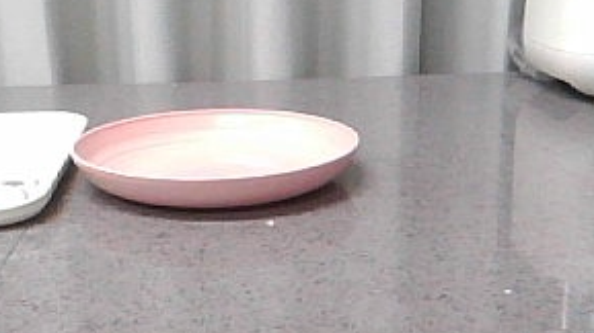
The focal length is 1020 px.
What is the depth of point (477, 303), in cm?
49.5
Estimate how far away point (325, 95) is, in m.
0.964
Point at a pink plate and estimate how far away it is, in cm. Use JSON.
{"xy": [192, 159], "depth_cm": 73.1}
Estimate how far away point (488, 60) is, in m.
1.081
